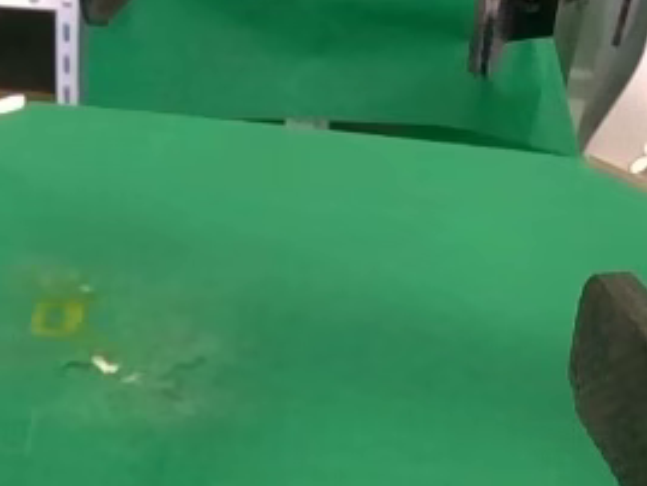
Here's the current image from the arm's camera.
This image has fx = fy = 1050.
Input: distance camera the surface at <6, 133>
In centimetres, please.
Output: It's about 81.5 centimetres away.
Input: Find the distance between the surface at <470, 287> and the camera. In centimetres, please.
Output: It's roughly 72.4 centimetres from the lens.
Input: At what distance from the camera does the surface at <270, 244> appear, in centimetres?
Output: Estimated at 73.5 centimetres.
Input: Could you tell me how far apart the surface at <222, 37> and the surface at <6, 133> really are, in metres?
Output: About 0.738 metres, straight-line.
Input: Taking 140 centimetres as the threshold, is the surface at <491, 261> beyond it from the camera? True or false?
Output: False
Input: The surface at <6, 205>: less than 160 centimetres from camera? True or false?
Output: True
